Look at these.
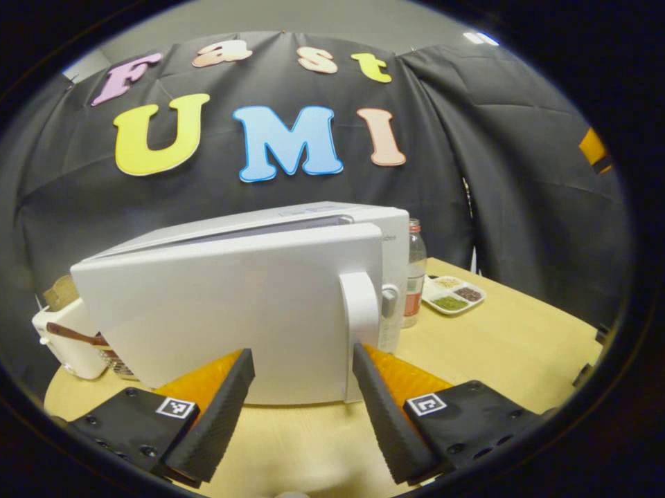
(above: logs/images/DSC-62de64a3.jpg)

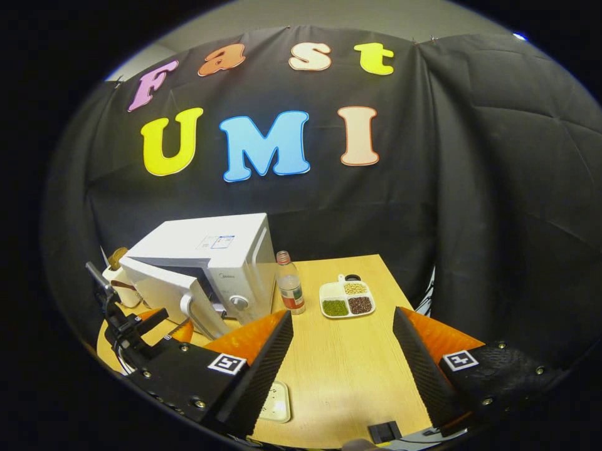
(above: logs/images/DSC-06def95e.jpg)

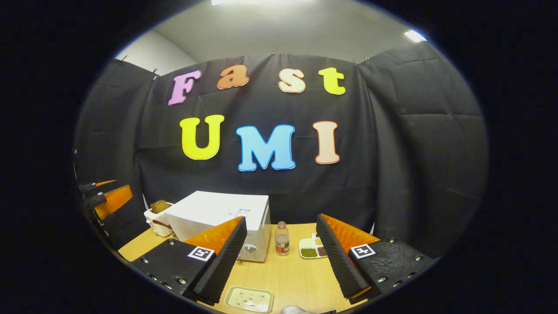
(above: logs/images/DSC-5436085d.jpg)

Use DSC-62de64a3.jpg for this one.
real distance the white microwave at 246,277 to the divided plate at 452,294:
0.525 m
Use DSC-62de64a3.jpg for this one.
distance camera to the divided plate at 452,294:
0.501 m
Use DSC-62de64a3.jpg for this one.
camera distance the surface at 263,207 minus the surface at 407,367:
0.534 m
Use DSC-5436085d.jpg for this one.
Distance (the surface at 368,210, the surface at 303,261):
0.691 m
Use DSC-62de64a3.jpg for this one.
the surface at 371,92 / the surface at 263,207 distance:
0.804 m
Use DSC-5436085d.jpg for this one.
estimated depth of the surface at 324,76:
0.804 m
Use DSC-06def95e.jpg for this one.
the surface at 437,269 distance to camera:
0.694 m
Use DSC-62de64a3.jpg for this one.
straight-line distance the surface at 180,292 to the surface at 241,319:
0.056 m
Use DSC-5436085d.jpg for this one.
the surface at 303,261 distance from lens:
0.416 m
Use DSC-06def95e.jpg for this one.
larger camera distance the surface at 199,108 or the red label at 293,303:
The surface at 199,108
